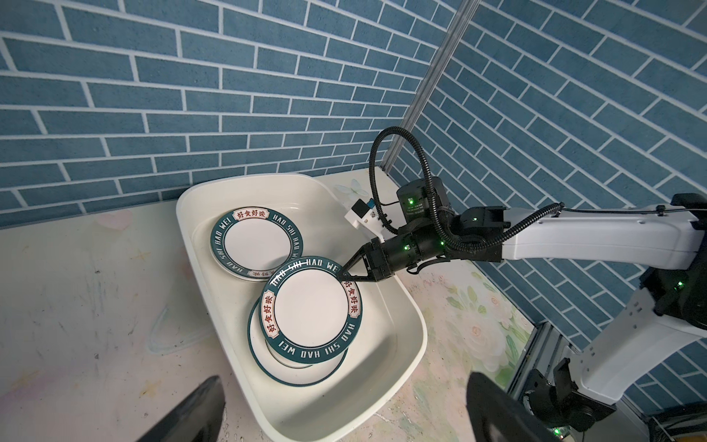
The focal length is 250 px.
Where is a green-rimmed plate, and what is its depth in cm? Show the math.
Location: (256, 238)
Edges: (221, 264), (287, 217)
Size in the image = sqrt((287 - 221)^2 + (264 - 217)^2) = 81 px
Real size: about 17.2 cm
Depth = focal length * real size / size in the image = 250 * 17.2 / 81 = 53.1 cm
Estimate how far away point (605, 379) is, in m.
0.387
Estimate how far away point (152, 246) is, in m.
0.459
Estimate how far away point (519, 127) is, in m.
0.678
